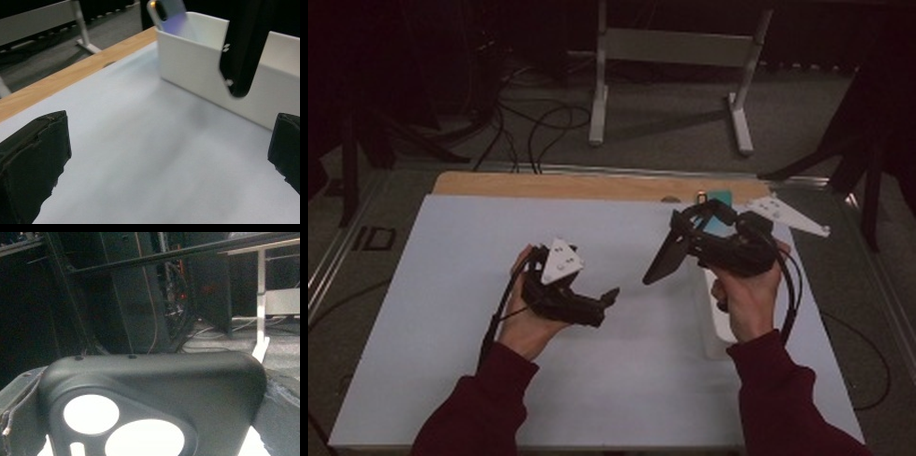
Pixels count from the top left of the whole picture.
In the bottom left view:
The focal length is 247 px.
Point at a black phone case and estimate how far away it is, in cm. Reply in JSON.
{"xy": [152, 429], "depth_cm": 8.7}
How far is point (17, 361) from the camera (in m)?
1.319
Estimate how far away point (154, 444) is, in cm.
8.9
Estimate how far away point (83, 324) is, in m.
1.584
